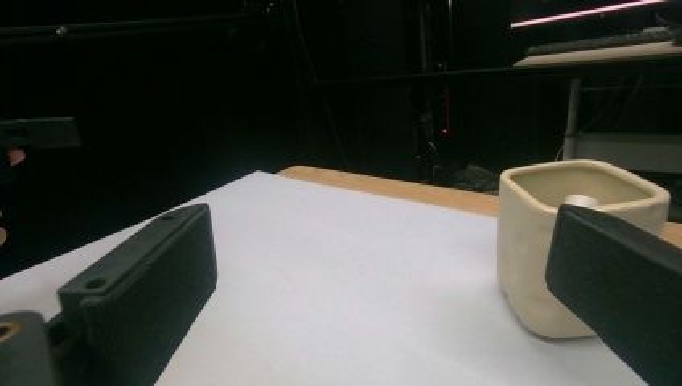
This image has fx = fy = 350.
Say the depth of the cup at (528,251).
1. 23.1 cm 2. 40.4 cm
1
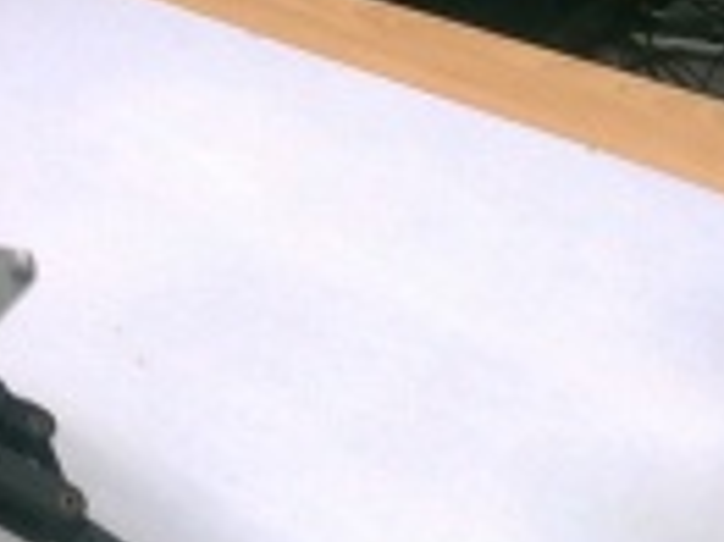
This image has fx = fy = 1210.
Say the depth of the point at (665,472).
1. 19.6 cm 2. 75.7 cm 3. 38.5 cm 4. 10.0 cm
3
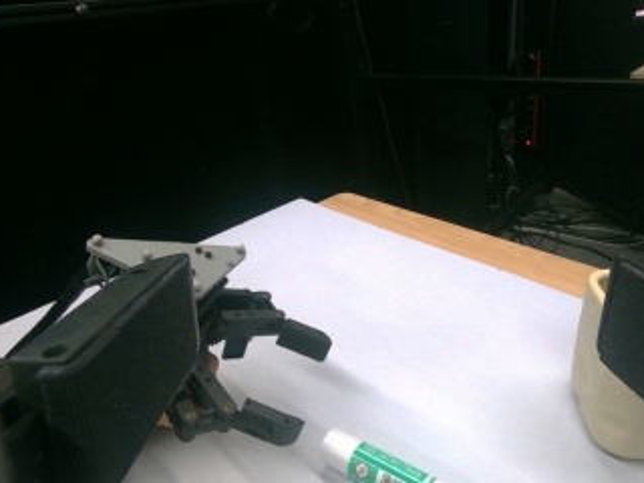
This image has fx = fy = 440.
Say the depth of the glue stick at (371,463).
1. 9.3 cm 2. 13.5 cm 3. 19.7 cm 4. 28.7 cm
4
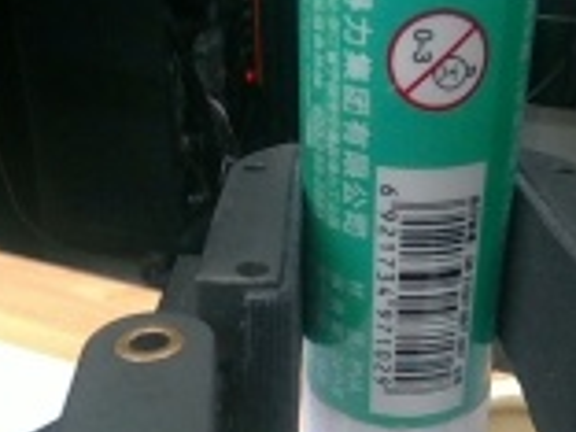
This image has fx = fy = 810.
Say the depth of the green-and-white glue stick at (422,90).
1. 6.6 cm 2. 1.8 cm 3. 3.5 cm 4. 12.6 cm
1
